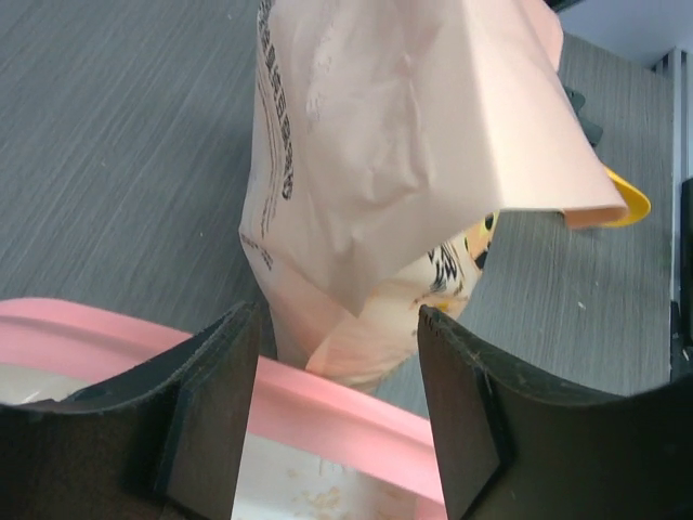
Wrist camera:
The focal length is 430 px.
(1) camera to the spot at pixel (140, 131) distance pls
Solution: Roughly 35.8 centimeters
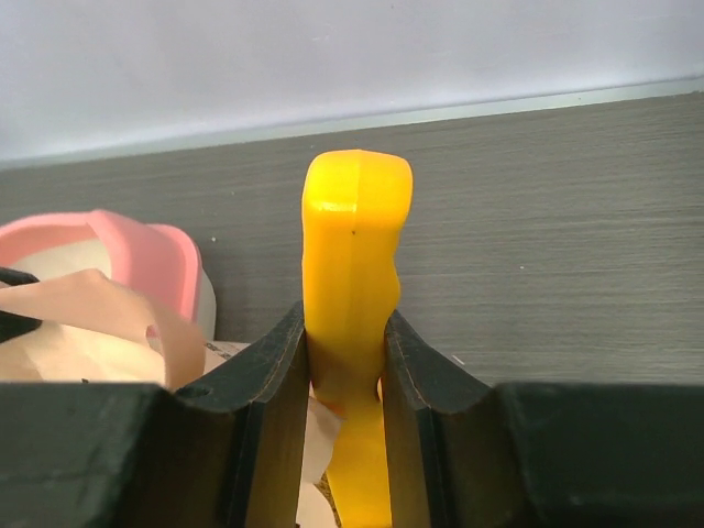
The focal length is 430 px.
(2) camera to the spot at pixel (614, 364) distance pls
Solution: Roughly 34.3 centimeters
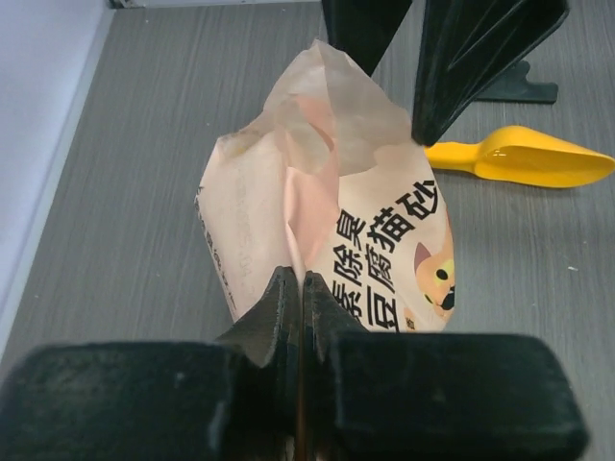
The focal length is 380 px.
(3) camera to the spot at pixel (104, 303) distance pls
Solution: Roughly 43.0 centimeters
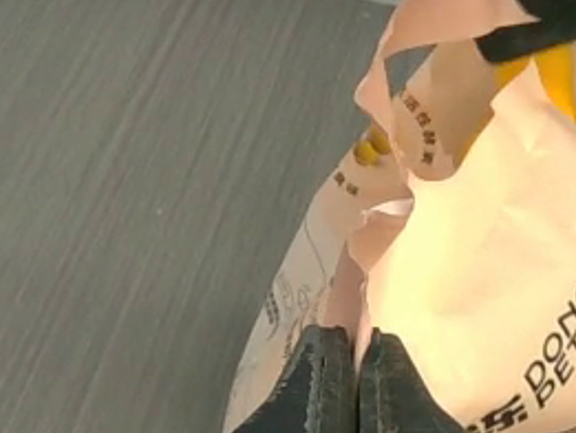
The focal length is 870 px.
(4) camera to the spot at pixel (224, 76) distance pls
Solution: Roughly 56.7 centimeters
